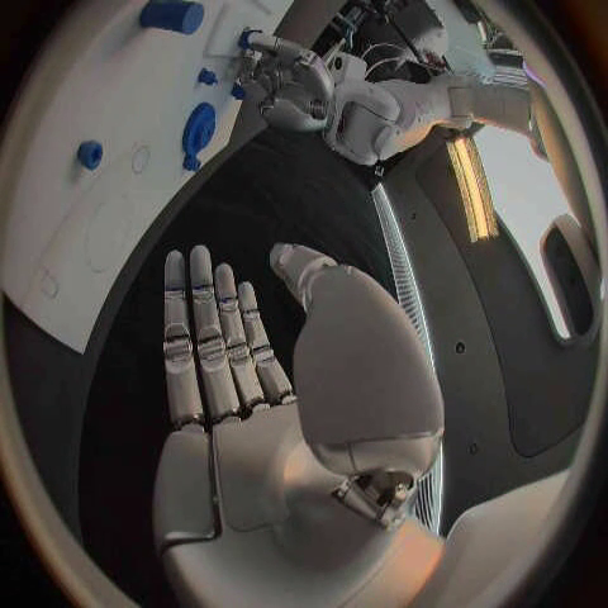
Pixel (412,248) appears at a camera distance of 1.62 m.
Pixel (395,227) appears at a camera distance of 1.89 m.
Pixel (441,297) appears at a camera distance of 1.22 m.
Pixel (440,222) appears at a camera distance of 1.33 m.
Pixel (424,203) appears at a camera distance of 1.53 m.
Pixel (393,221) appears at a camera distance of 1.97 m.
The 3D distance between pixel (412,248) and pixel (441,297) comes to 0.59 m.
